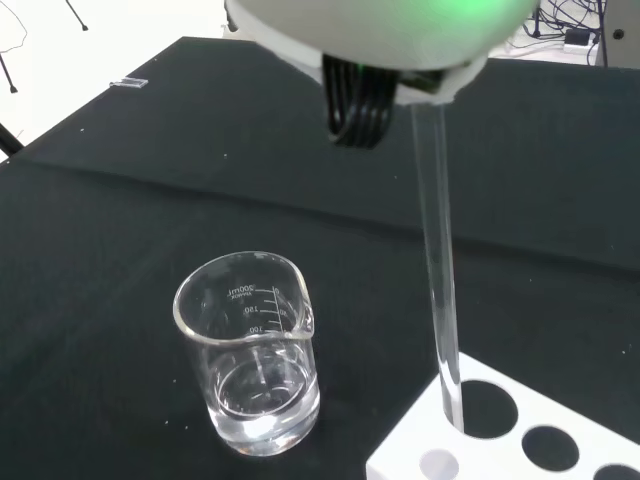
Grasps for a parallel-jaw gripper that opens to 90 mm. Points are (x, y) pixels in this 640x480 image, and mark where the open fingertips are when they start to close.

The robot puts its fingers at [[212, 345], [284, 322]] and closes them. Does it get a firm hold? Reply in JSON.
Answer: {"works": false, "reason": "too_narrow"}

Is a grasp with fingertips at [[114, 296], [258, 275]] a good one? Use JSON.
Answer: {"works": false, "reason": "slips"}

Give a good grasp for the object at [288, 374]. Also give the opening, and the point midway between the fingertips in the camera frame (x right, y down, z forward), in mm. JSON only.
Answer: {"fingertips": [[165, 356], [329, 312]], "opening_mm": 90, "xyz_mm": [-40, 50, 328]}

